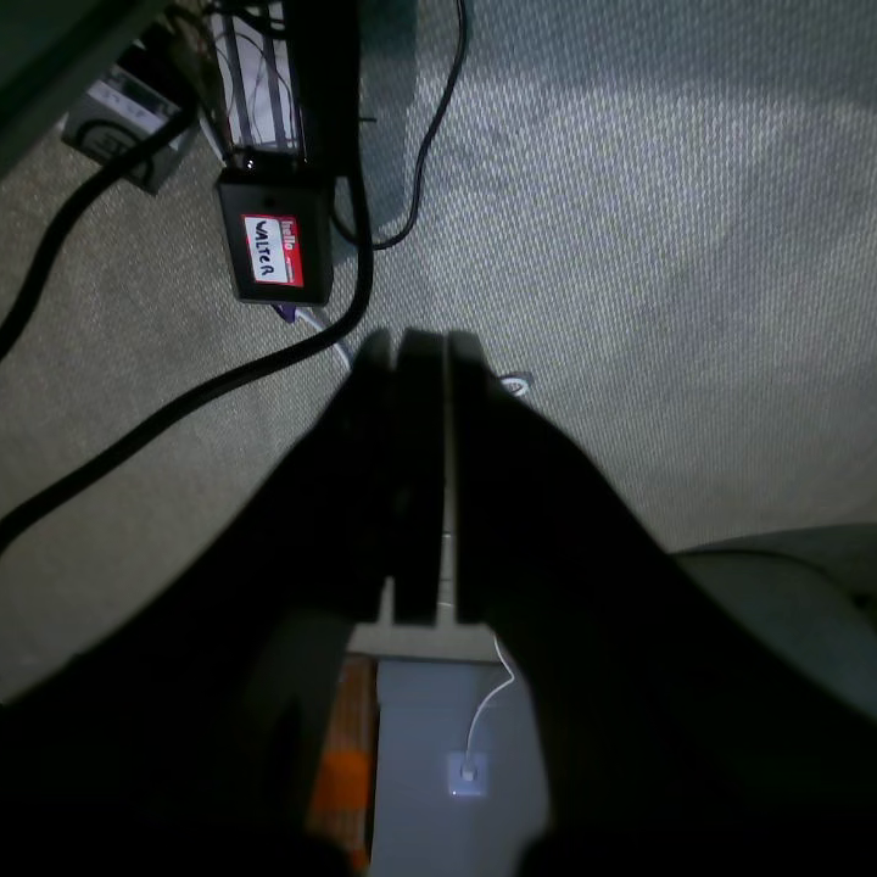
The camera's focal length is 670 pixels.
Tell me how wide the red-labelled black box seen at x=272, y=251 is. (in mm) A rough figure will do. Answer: 95 millimeters
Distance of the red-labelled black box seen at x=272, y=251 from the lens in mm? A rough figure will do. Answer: 629 millimeters
